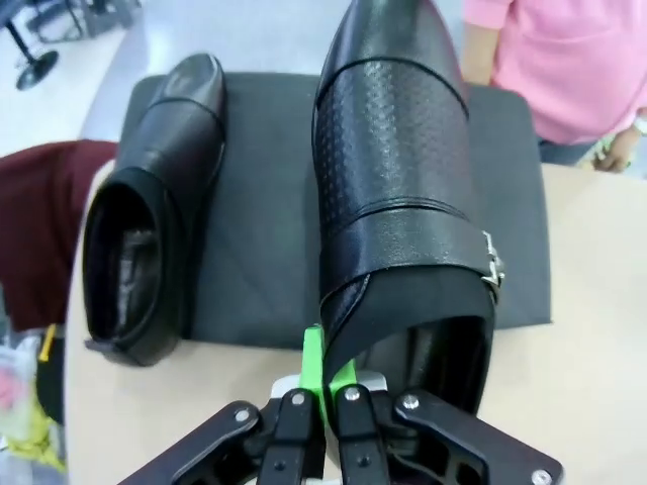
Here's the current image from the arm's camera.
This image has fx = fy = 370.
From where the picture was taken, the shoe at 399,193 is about 5 in away.
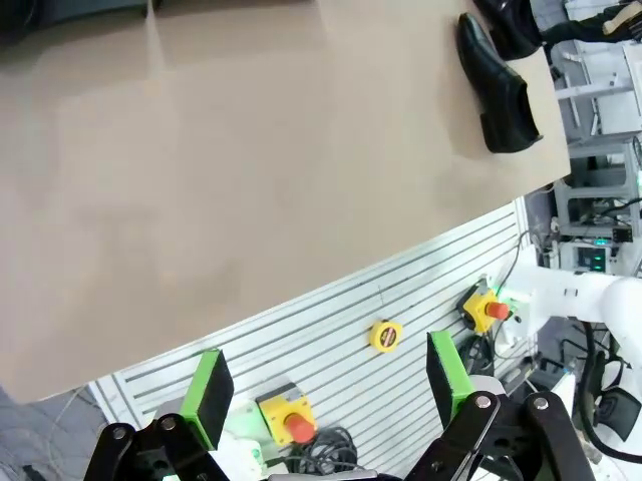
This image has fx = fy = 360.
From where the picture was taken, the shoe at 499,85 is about 21 in away.
